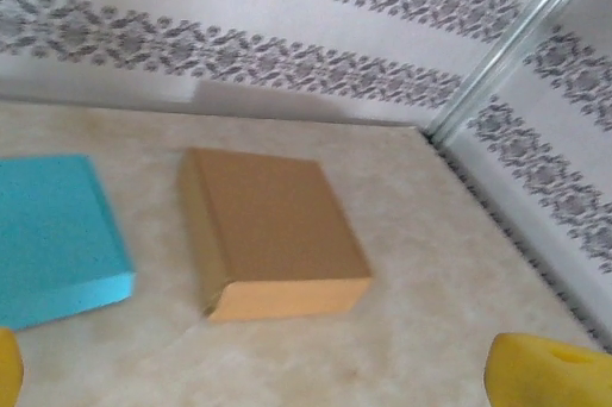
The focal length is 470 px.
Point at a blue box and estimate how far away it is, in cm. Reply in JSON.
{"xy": [10, 243], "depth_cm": 33.2}
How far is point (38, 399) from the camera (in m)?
0.299
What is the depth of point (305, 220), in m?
0.444
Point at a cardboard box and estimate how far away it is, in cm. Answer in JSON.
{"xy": [276, 249], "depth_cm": 40.3}
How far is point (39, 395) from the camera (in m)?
0.301
